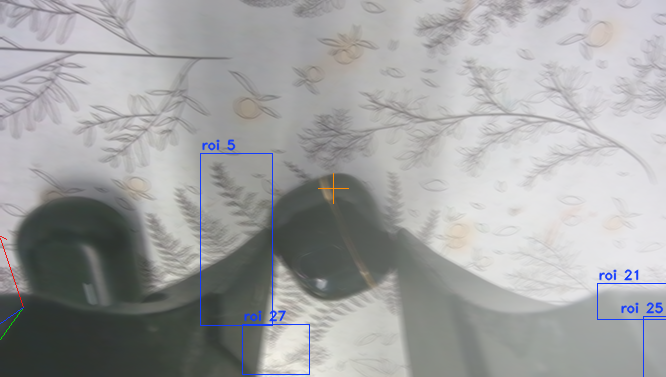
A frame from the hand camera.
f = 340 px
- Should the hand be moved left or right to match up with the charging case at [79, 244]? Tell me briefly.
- Left, that's it.
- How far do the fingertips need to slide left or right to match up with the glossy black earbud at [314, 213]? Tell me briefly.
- Approximately 0.7cm left.
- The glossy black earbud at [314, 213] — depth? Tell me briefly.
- 12.8cm, roughly.
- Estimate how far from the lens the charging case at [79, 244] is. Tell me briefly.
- That's 12.2cm.
